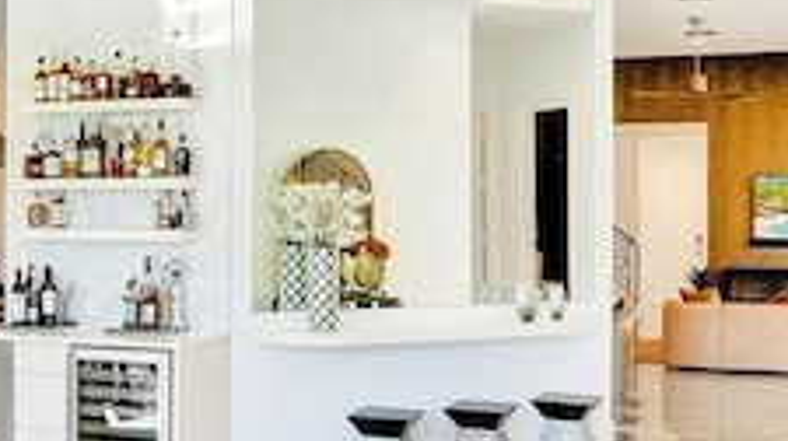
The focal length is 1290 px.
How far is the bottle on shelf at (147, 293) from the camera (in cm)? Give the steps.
Opposite edges: (145, 255), (149, 331)
Actual span ≈ 37.5 cm
Span in the image = sqrt((149 - 145)^2 + (331 - 255)^2) = 76 px
Depth = focal length * actual span / span in the image = 1290 * 37.5 / 76 = 636.5 cm
